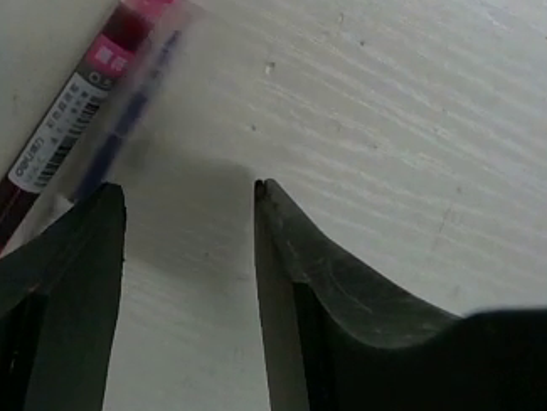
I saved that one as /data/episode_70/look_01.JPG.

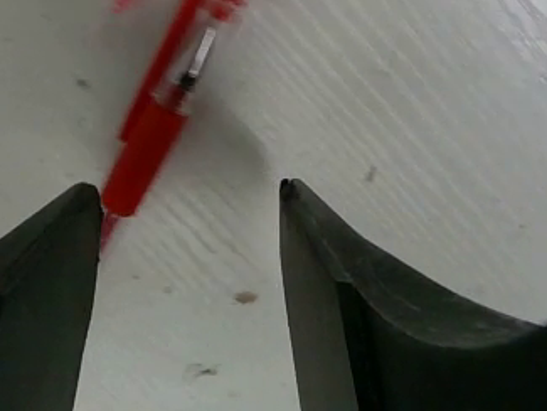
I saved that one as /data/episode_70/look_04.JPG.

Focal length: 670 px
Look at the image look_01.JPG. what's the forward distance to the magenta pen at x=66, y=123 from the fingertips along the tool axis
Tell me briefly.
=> Roughly 1.2 cm ahead of the tips.
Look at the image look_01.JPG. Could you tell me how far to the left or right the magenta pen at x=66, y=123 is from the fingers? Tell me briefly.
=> Maybe 2.7 cm left.
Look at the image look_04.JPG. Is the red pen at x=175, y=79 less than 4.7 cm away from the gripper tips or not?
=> yep
